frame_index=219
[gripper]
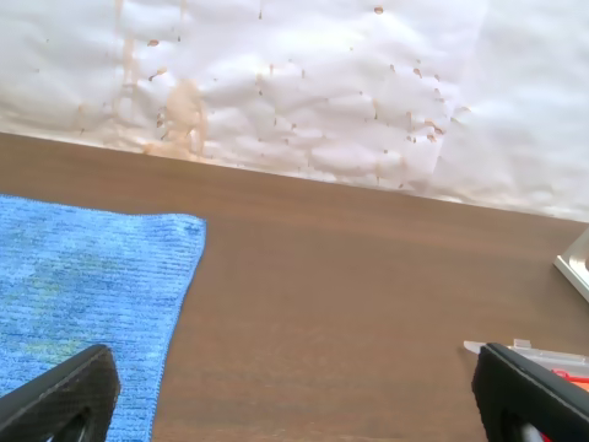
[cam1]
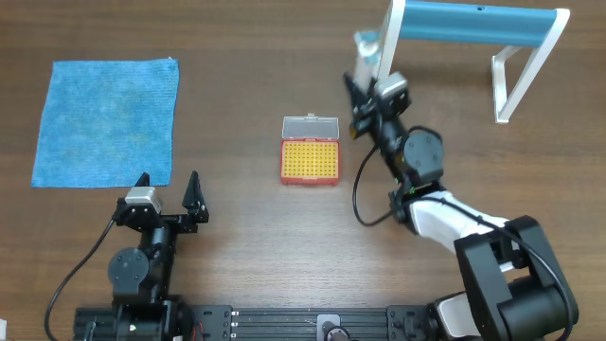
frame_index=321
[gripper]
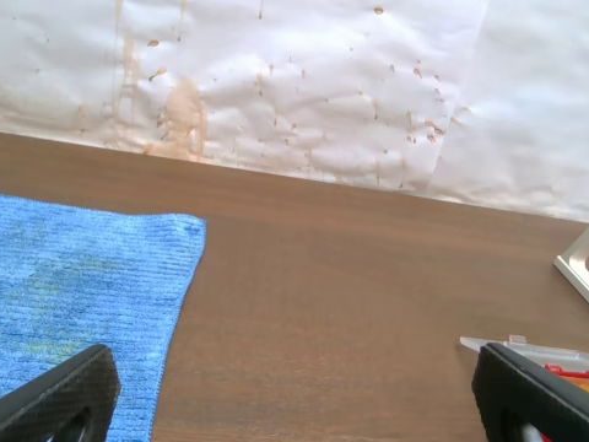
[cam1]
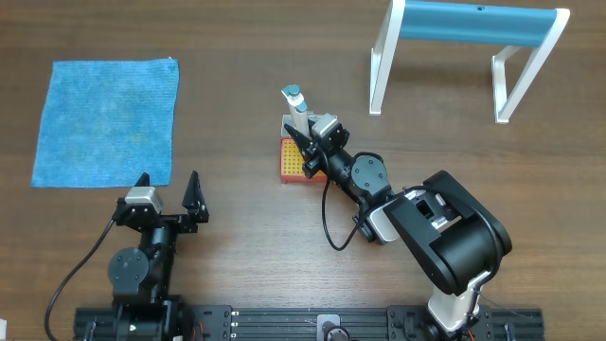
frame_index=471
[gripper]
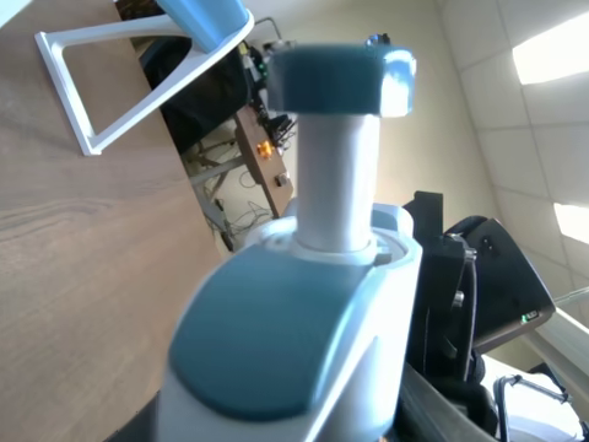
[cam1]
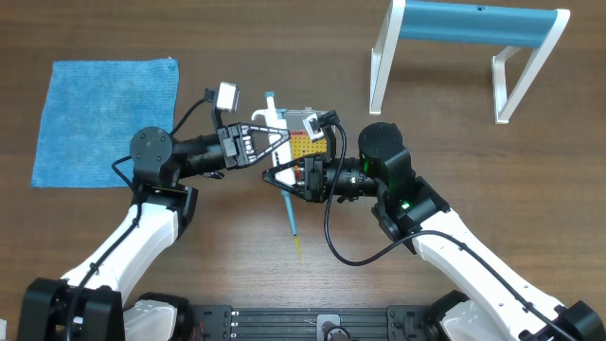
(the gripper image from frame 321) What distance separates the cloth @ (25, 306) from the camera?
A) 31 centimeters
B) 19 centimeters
A)

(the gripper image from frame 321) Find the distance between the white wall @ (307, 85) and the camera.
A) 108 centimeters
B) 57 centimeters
B)

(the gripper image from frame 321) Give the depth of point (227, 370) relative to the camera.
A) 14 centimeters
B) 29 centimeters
B)

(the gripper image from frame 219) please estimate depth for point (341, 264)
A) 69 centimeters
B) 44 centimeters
B)

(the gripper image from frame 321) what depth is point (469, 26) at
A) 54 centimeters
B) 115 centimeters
A)

